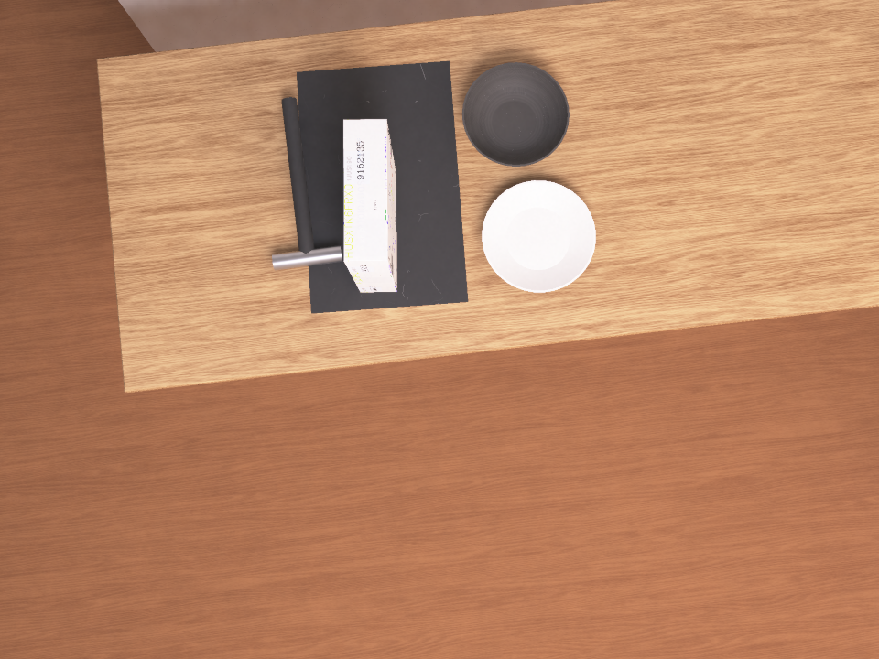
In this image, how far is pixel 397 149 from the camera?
1793 mm

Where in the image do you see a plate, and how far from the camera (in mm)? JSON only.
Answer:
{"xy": [538, 236], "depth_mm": 1773}

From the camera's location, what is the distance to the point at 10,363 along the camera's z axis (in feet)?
8.52

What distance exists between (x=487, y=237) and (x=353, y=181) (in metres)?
0.33

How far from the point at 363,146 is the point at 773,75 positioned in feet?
2.43

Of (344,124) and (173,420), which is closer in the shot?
(344,124)

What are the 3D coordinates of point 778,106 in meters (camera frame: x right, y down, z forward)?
(0.555, -0.365, 1.800)

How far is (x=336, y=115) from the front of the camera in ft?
5.91

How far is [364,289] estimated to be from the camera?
173.8 centimetres

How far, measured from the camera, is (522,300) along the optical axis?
1766 millimetres

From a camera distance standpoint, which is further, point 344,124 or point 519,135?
point 519,135

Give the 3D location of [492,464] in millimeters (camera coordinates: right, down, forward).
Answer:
(123, 315, 2564)

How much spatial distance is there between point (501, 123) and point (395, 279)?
0.33 m

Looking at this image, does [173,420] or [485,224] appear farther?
[173,420]

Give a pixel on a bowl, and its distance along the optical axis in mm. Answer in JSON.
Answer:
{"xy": [515, 114], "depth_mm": 1796}

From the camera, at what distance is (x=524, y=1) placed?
2267mm

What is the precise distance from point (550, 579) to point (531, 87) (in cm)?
122.8

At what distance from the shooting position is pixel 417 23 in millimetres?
1818

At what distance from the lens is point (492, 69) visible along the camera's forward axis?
69.37 inches
